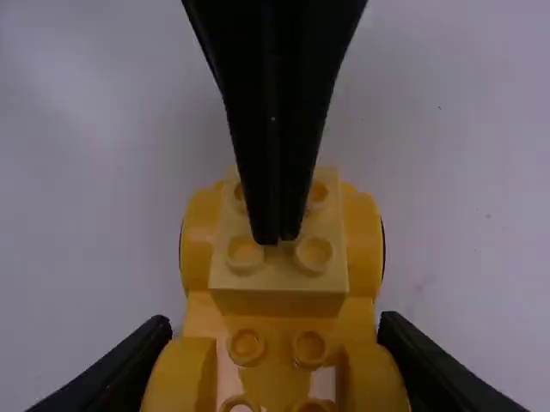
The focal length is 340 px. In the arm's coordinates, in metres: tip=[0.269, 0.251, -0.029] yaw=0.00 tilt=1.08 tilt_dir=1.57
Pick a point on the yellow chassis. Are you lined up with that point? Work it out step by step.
Yellow chassis: pixel (280, 330)
Going straight down, the gripper lands at: (278, 333)
Offset right in the picture ≈ 0.001 m
Offset up in the picture ≈ -0.003 m
Picture right, in the arm's axes = (cos(yaw), sin(yaw)) = (cos(0.00), sin(0.00)) = (1.000, 0.000)
Picture up, in the arm's axes = (-sin(yaw), cos(yaw)) = (0.000, 1.000)
Move = offset right × picture right + offset up × picture up = 0.001 × (1.000, 0.000) + (-0.003) × (0.000, 1.000) = (0.001, -0.003) m
New position = tip + move = (0.269, 0.251) + (0.001, -0.003) = (0.270, 0.248) m
Distance to move = √(0.001² + (-0.003)²) = 0.003 m
Lined up (within 0.02 m)? 0.003 < 0.02, so yes
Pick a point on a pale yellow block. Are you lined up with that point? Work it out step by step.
Pale yellow block: pixel (280, 270)
Going straight down, the gripper lands at: (278, 333)
Offset right in the picture ≈ 0.001 m
Offset up in the picture ≈ 0.004 m
Picture right, in the arm's axes = (cos(yaw), sin(yaw)) = (cos(0.00), sin(0.00)) = (1.000, 0.000)
Picture up, in the arm's axes = (-sin(yaw), cos(yaw)) = (0.000, 1.000)
Move = offset right × picture right + offset up × picture up = 0.001 × (1.000, 0.000) + 0.004 × (0.000, 1.000) = (0.001, 0.004) m
New position = tip + move = (0.269, 0.251) + (0.001, 0.004) = (0.270, 0.255) m
Distance to move = √(0.001² + 0.004²) = 0.004 m
Lined up (within 0.02 m)? 0.004 < 0.02, so yes
